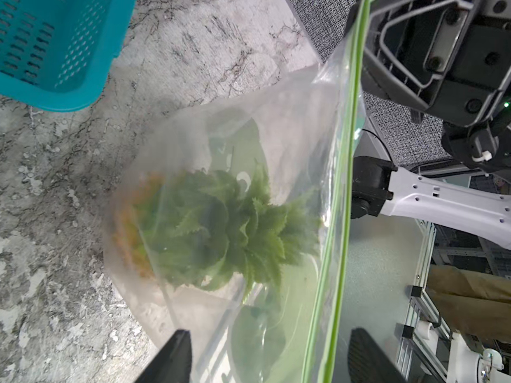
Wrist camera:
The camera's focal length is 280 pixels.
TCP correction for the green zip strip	Right by 1 inch, up by 3 inches
